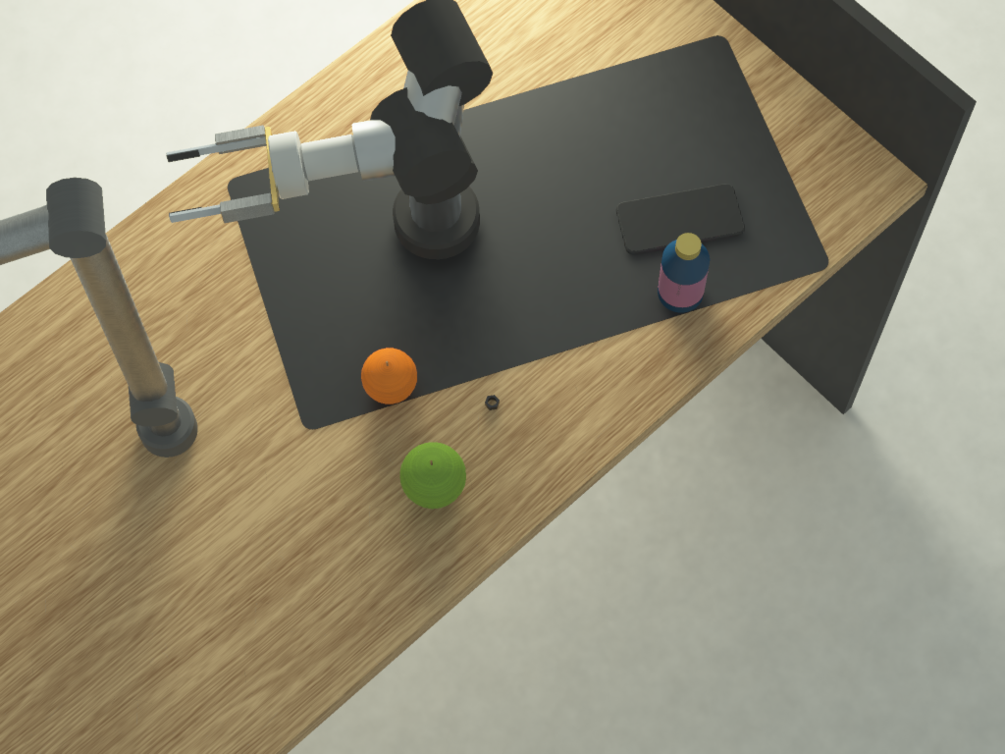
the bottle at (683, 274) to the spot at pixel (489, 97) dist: 0.40 m.
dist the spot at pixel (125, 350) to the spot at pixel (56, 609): 0.37 m.
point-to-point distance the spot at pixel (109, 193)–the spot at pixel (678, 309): 1.33 m.
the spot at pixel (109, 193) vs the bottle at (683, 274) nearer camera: The bottle at (683, 274).
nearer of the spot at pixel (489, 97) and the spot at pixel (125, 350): The spot at pixel (125, 350).
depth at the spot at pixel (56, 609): 2.17 m.
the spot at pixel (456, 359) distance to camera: 2.30 m.
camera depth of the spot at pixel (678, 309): 2.31 m.
